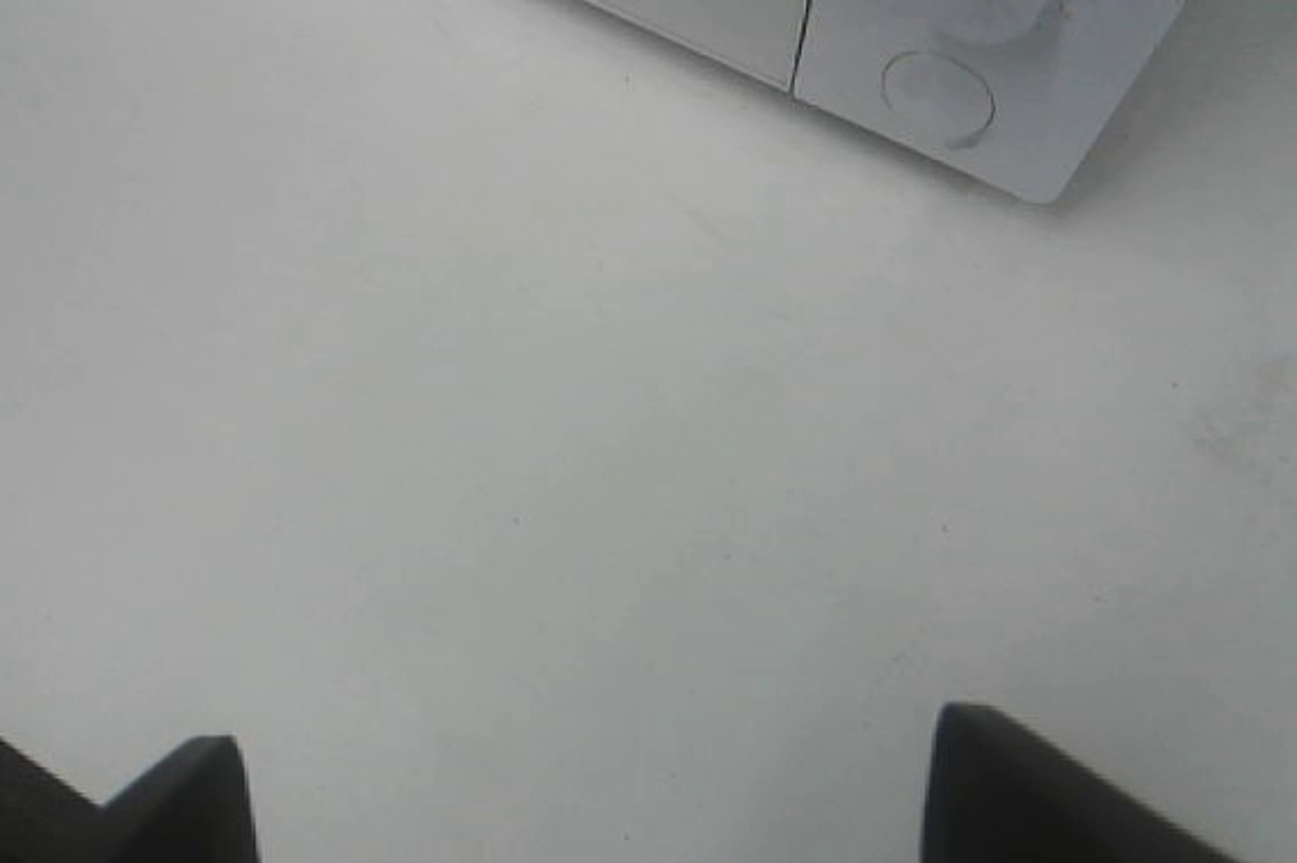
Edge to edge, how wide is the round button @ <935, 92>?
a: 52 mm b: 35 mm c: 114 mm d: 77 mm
b: 35 mm
